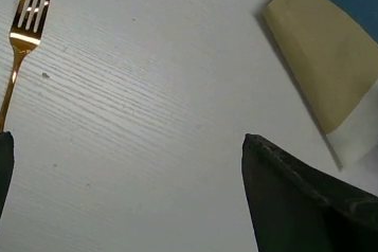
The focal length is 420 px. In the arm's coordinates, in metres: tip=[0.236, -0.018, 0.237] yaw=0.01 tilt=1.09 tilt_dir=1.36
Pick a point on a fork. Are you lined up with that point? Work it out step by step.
Fork: pixel (21, 43)
Spot straight below the gripper: (35, 154)
Offset right in the picture ≈ -0.016 m
Offset up in the picture ≈ 0.095 m
Picture right, in the arm's axes = (cos(yaw), sin(yaw)) = (cos(0.01), sin(0.01)) = (1.000, 0.010)
Picture up, in the arm's axes = (-sin(yaw), cos(yaw)) = (-0.010, 1.000)
Move = offset right × picture right + offset up × picture up = -0.016 × (1.000, 0.010) + 0.095 × (-0.010, 1.000) = (-0.017, 0.095) m
Target = tip + move = (0.236, -0.018) + (-0.017, 0.095) = (0.219, 0.077) m
Distance to move = √((-0.017)² + 0.095²) = 0.097 m
Lined up (within 0.02 m)? 0.097 ≥ 0.02, so no
